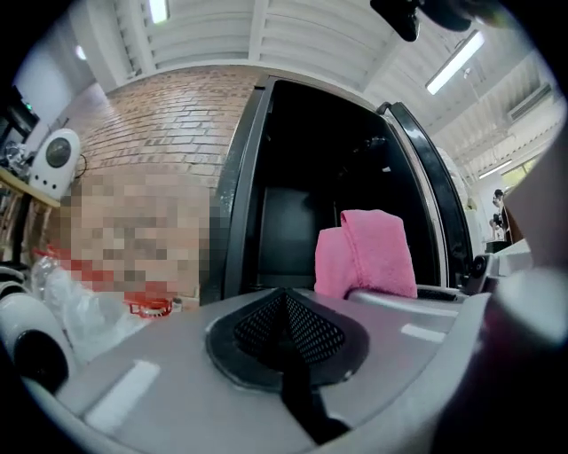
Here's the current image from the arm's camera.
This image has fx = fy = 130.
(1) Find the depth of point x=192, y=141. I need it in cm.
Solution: 52.1
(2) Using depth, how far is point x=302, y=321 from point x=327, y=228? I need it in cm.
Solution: 42.3
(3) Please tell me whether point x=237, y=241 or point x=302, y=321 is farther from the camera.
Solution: point x=237, y=241
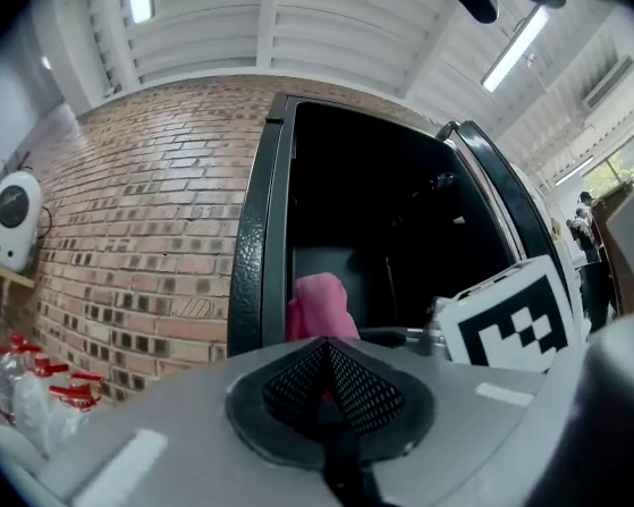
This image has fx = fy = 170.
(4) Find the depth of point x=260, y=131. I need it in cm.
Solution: 67.9
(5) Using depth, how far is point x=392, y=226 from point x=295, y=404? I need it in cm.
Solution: 41.2
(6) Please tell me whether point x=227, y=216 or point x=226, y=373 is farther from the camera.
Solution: point x=227, y=216
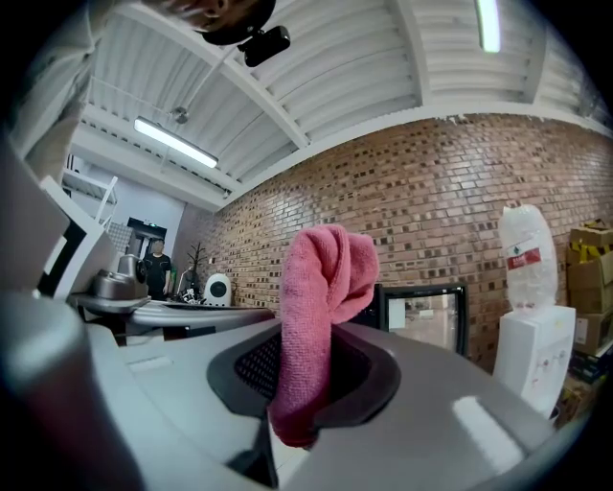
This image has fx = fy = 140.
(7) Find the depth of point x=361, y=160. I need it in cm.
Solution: 112.4
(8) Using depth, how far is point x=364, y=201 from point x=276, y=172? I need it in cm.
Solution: 131.0
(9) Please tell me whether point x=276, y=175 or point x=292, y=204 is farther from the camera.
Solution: point x=276, y=175
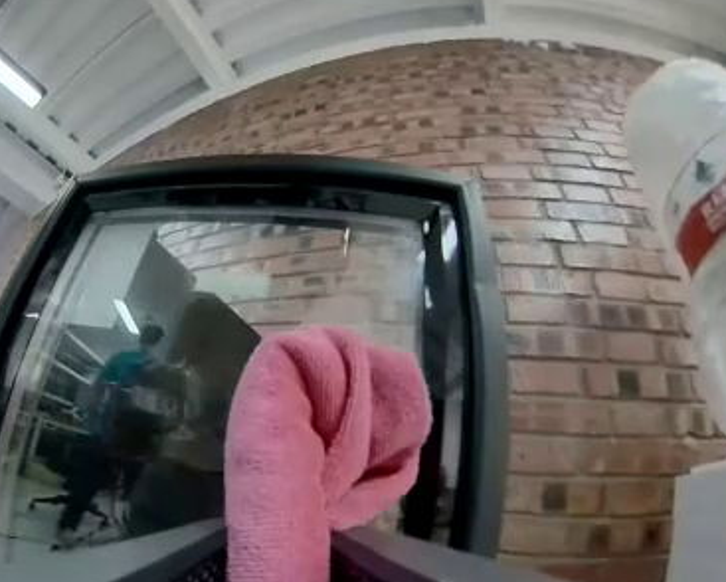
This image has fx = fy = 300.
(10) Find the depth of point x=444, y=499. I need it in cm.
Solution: 12.8
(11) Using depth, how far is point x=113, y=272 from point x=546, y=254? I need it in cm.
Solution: 66.9
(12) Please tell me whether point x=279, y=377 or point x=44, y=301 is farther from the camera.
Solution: point x=44, y=301
